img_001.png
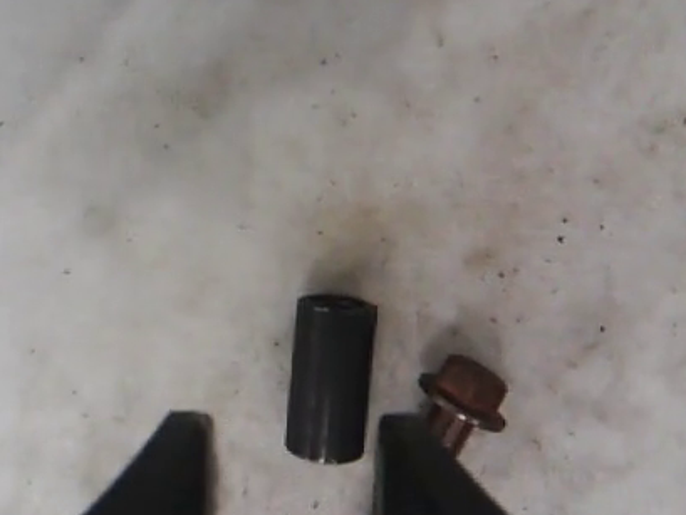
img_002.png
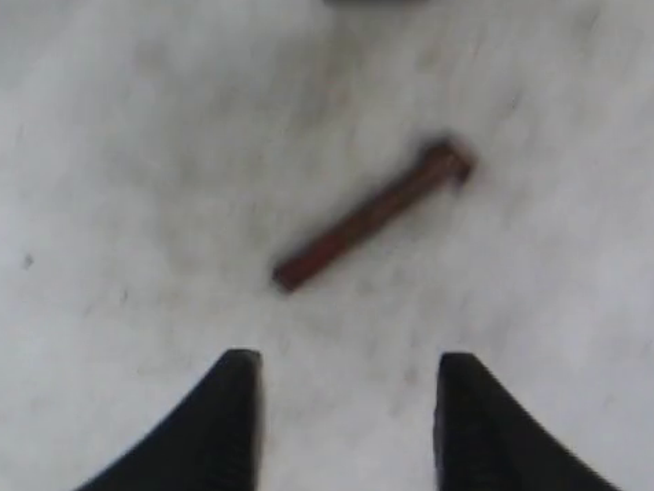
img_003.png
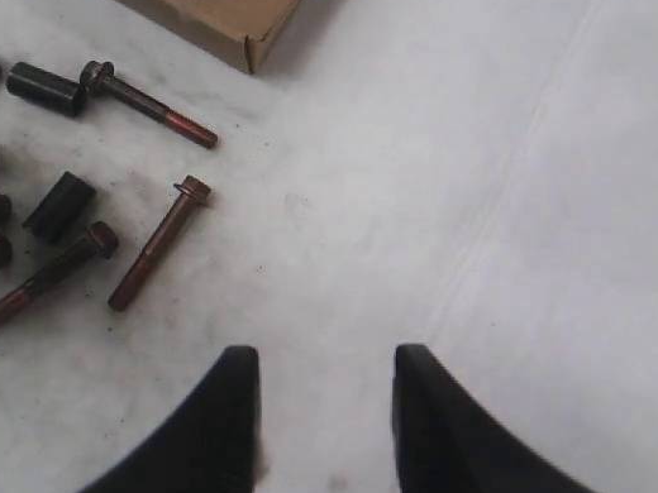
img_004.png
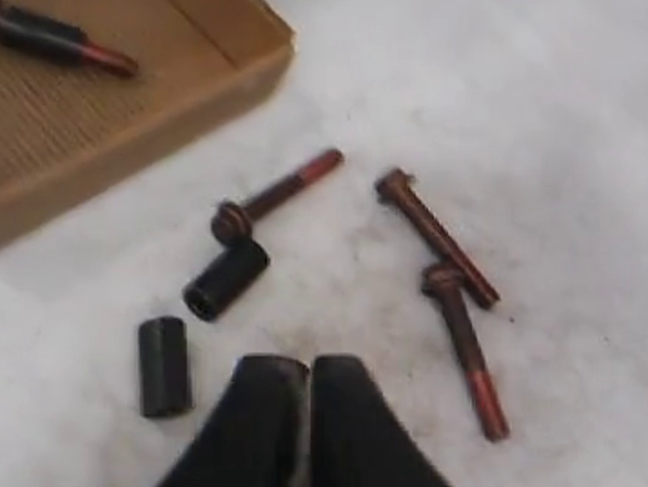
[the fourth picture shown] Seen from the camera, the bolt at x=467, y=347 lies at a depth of 37 centimeters.
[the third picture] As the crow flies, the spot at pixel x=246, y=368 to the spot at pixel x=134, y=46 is 28 centimeters.
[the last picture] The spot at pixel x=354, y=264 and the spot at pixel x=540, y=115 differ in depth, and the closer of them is the spot at pixel x=354, y=264.
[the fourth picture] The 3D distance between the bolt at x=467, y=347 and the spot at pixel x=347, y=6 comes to 20 centimeters.
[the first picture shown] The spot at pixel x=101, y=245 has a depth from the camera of 19 centimeters.
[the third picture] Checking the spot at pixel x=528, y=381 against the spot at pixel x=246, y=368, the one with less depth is the spot at pixel x=246, y=368.
